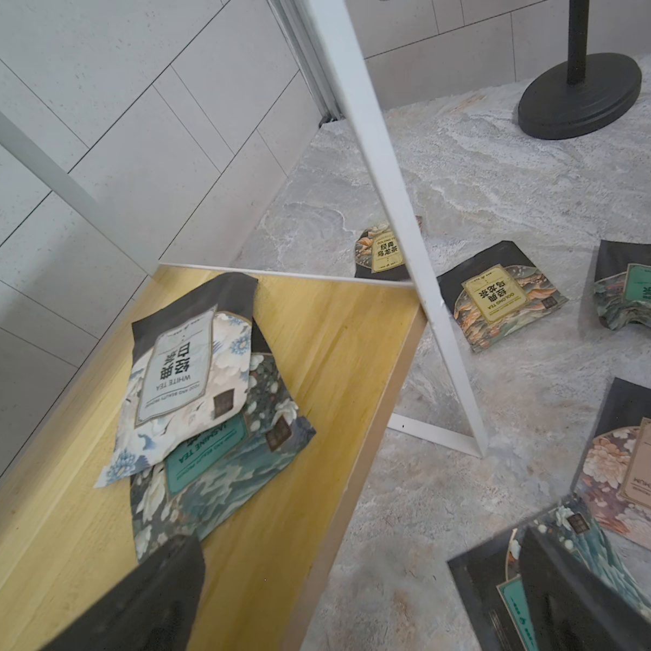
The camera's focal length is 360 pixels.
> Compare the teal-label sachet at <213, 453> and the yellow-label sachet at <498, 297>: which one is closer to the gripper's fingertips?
teal-label sachet
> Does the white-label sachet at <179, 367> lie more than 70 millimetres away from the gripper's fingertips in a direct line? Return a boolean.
True
